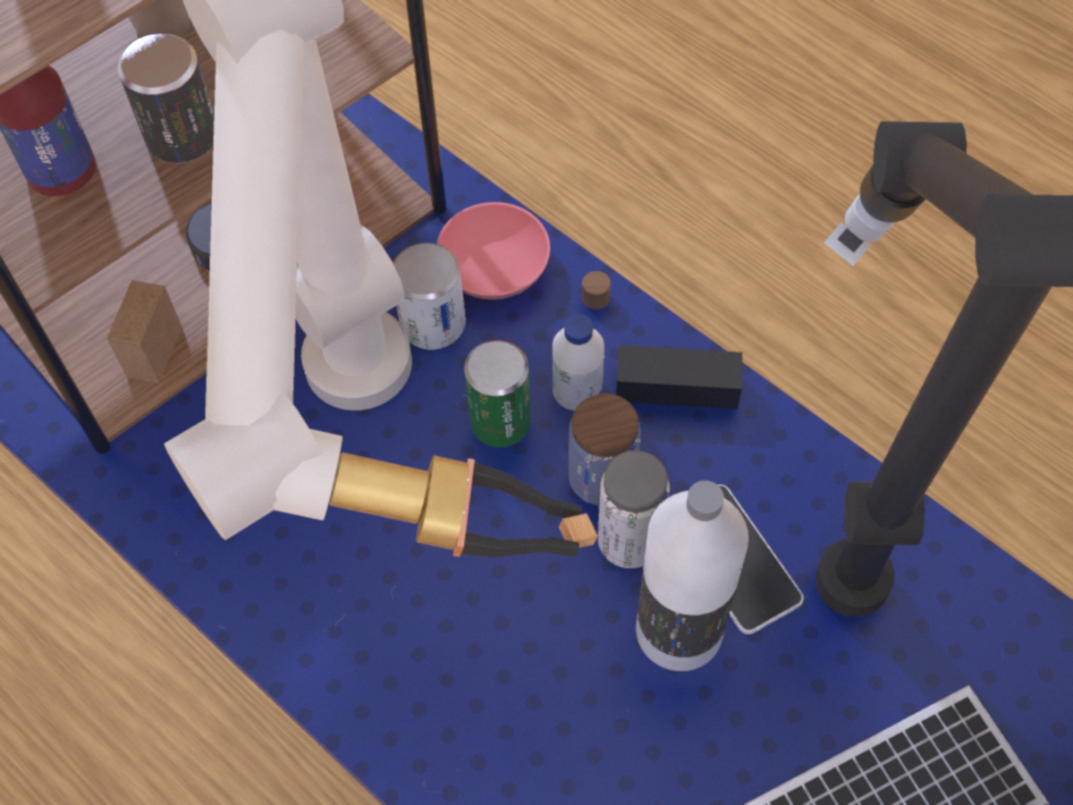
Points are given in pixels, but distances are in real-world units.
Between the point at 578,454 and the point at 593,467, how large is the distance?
0.02m

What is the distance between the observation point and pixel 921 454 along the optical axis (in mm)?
1175

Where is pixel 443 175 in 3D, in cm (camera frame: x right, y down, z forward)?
(-11.2, -27.4, 176.9)

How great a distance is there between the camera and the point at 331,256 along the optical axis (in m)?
1.41

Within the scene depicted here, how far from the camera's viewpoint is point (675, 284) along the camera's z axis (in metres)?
2.81

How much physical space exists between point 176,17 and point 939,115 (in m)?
1.93

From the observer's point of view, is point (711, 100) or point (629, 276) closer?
point (629, 276)

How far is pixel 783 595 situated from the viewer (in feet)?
4.89

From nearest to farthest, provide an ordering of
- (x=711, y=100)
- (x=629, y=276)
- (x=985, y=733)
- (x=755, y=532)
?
(x=985, y=733)
(x=755, y=532)
(x=629, y=276)
(x=711, y=100)

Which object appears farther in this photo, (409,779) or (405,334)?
(405,334)

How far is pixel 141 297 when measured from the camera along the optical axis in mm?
1579

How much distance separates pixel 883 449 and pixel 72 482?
1.54 meters

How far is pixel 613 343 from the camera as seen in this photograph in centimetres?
165.0

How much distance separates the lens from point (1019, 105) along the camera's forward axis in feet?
9.89

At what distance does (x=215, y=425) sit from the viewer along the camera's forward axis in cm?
115.8

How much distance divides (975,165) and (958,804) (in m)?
0.65

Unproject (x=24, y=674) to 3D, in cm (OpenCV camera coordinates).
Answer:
(-85.8, 45.6, 245.1)
